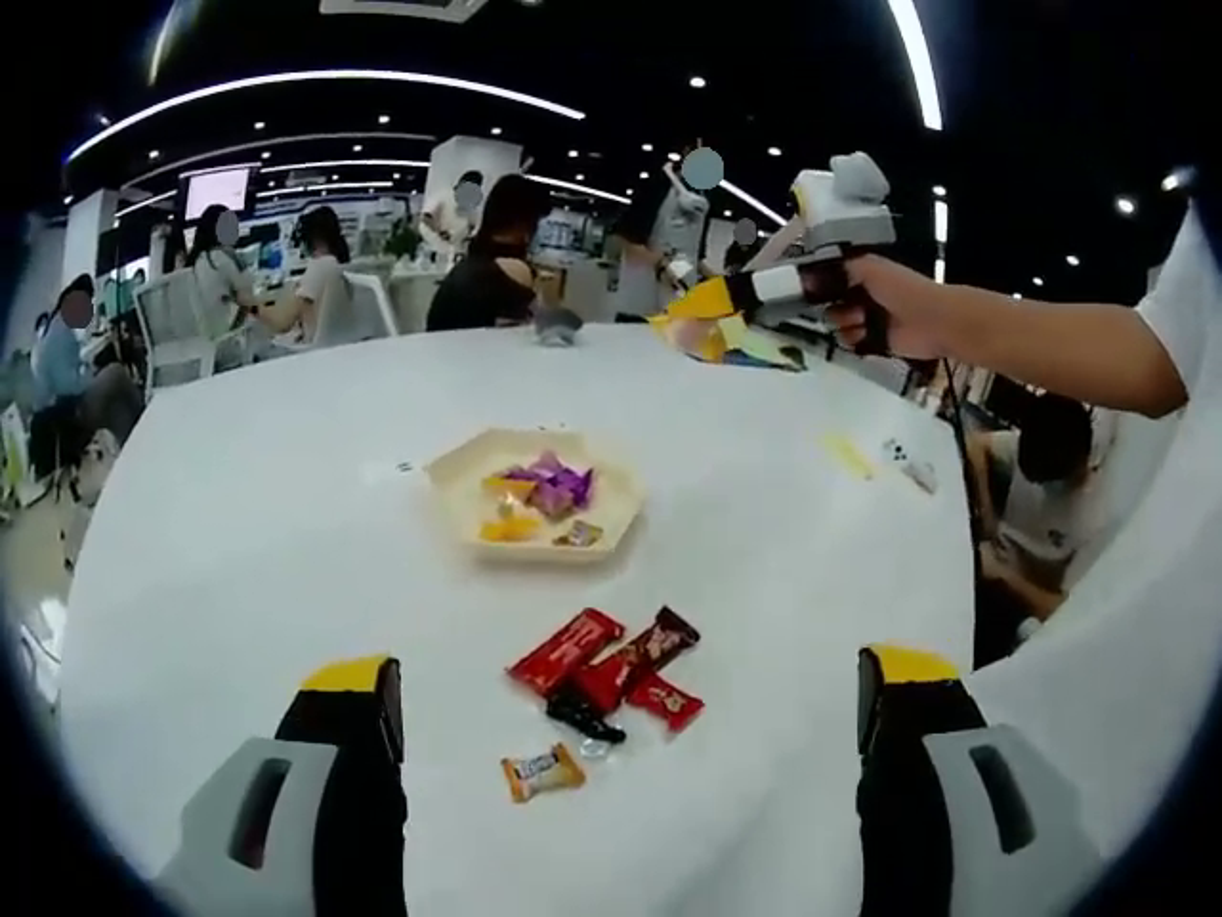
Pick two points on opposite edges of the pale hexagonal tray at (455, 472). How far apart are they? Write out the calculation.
Real span: about 20.2 cm
Opposite edges: (437, 490), (642, 501)
Span in pixels = sqrt((642 - 437)^2 + (501 - 490)^2) = 205 px
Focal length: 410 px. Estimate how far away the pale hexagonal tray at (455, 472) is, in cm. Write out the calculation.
Depth = focal length * real span / span in pixels = 410 * 20.2 / 205 = 40.4 cm
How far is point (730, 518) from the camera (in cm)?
43.4
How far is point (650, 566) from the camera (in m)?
0.35
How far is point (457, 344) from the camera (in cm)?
82.8
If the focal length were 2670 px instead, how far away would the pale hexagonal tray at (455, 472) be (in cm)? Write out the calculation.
Depth = focal length * real span / span in pixels = 2670 * 20.2 / 205 = 263.1 cm
